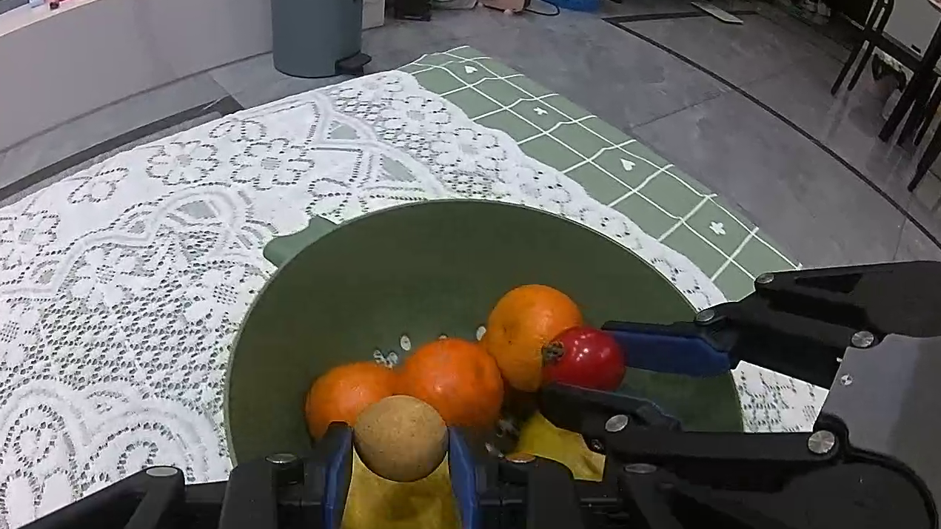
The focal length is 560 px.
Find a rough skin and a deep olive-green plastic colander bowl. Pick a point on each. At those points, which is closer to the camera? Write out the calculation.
Rough skin: at (401, 439), depth ≈ 14.5 cm
Deep olive-green plastic colander bowl: at (403, 254), depth ≈ 25.8 cm
Comparison: 14.5 < 25.8
Closer to the camera: rough skin
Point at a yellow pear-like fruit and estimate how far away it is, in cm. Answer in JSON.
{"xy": [403, 521], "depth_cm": 17.4}
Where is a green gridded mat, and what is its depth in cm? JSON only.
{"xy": [625, 158], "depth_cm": 45.0}
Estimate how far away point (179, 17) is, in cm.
122.4
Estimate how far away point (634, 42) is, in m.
1.829
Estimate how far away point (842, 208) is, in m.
1.250
